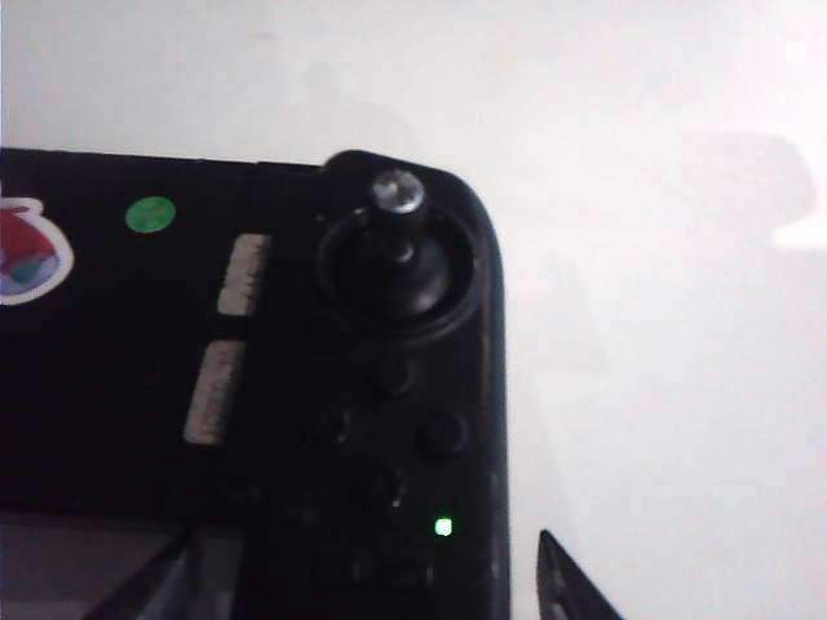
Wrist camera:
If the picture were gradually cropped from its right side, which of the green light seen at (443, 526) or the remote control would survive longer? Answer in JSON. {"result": "the remote control"}
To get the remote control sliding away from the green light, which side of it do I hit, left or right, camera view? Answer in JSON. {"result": "right"}
